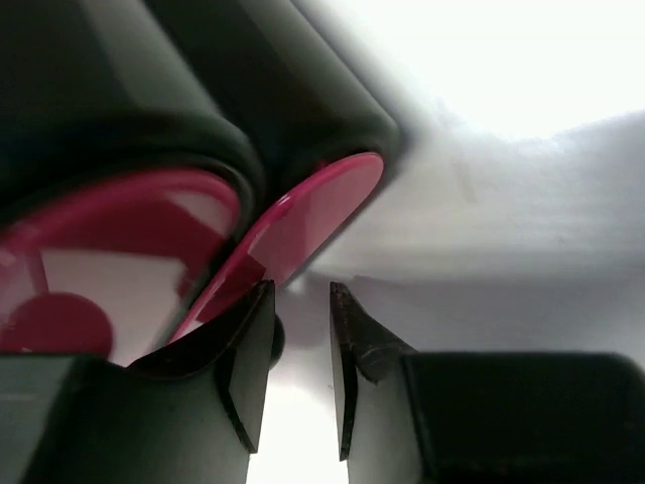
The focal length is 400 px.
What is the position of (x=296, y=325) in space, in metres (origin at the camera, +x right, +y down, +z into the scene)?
(-0.009, 0.038, 0.189)

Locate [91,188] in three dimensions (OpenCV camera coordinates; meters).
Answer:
(-0.036, -0.009, 0.063)

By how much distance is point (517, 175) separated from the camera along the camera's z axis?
0.375 ft

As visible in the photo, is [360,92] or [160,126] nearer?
[160,126]

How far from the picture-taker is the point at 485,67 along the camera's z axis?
11.3 centimetres

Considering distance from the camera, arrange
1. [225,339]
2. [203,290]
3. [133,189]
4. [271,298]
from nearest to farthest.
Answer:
[133,189] < [225,339] < [203,290] < [271,298]

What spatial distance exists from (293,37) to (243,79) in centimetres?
2.6

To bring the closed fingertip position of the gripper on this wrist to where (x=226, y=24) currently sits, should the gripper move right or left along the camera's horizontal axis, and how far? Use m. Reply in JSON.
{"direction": "left", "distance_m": 0.017}

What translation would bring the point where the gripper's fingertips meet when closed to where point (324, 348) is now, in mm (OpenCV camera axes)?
(10, 30, 31)

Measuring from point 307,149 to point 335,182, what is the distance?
1.5 centimetres

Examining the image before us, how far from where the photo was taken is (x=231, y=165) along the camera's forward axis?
8.0 centimetres

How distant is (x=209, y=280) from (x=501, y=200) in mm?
89

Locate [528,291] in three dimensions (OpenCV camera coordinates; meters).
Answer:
(0.065, 0.014, 0.120)

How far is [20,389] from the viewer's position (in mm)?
32

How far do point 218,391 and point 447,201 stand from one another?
9.4 centimetres

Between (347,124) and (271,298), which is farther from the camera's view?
(271,298)

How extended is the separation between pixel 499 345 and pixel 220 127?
110 millimetres

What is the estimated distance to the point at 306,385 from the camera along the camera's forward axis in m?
0.194

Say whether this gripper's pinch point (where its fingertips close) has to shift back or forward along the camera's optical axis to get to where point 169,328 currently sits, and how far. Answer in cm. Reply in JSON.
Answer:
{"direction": "back", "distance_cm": 3.6}

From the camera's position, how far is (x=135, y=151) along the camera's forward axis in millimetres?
65

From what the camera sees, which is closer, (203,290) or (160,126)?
(160,126)

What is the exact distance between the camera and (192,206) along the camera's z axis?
80 mm

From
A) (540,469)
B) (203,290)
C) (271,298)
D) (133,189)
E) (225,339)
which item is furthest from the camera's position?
(271,298)

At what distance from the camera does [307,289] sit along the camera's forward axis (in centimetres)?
17.8

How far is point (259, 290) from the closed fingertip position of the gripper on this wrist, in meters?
0.025

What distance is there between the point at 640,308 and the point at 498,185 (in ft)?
0.160

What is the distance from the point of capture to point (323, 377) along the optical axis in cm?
18.6
